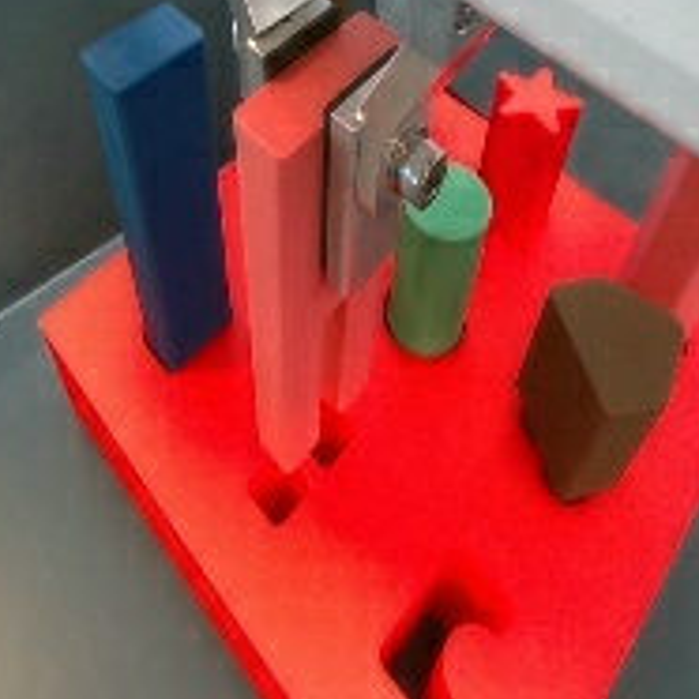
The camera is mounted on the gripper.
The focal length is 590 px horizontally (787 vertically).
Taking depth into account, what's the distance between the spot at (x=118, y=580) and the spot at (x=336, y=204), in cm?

18.0 centimeters

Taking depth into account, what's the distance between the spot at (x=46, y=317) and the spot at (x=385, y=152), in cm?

19.2 centimeters

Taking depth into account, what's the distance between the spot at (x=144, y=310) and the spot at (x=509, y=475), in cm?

14.7 centimeters

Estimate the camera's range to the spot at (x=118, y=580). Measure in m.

0.244 meters

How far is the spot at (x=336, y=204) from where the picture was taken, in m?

0.128 meters

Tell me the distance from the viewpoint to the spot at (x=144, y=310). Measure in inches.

8.8 inches

